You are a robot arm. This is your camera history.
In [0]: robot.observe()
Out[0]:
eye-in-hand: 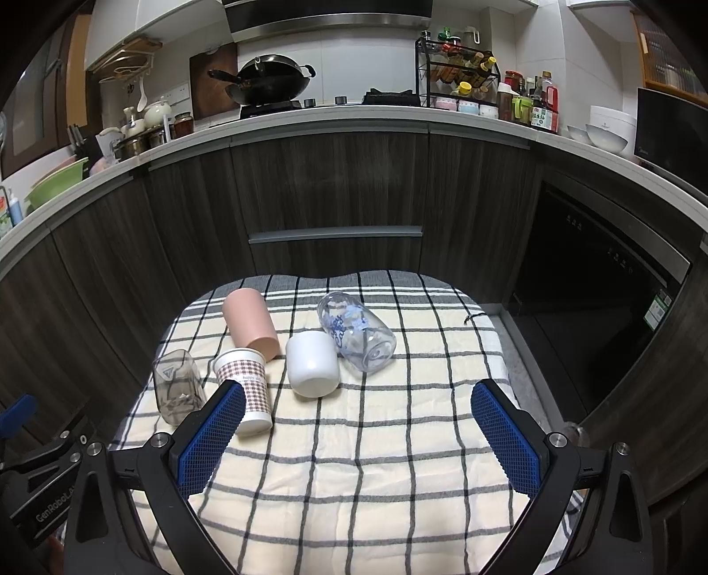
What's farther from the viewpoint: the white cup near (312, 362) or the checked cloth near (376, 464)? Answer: white cup
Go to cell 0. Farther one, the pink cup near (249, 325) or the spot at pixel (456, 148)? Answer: spot at pixel (456, 148)
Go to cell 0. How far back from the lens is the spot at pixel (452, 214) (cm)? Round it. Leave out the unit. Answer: 84
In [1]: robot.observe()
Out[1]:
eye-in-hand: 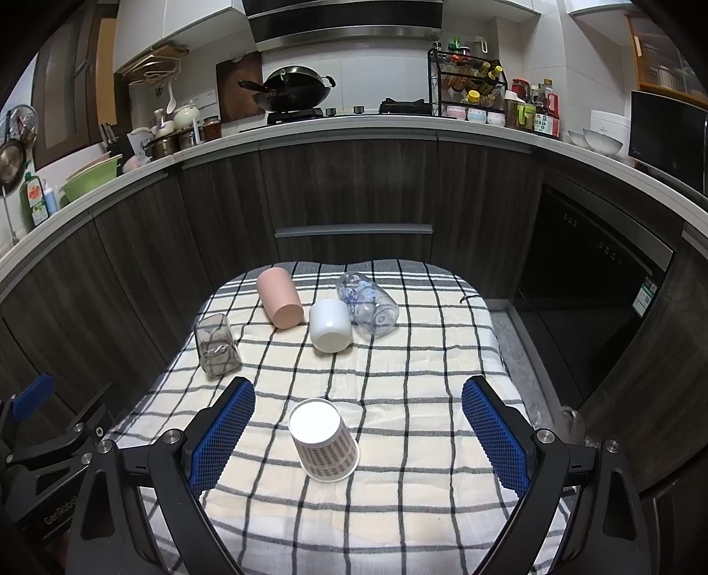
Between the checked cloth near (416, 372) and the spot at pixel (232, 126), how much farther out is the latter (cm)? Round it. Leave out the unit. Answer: 76
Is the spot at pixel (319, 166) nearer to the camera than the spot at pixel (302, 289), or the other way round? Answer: spot at pixel (302, 289)
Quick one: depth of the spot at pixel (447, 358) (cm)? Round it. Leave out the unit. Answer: 41
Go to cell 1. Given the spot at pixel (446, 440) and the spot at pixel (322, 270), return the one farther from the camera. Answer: spot at pixel (322, 270)
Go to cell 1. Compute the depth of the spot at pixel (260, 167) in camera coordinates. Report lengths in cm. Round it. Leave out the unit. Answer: 82
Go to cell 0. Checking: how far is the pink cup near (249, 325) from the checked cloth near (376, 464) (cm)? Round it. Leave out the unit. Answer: 25
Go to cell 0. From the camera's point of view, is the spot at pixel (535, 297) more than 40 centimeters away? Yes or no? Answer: Yes
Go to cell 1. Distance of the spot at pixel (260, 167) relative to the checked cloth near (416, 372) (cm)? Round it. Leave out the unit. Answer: 84
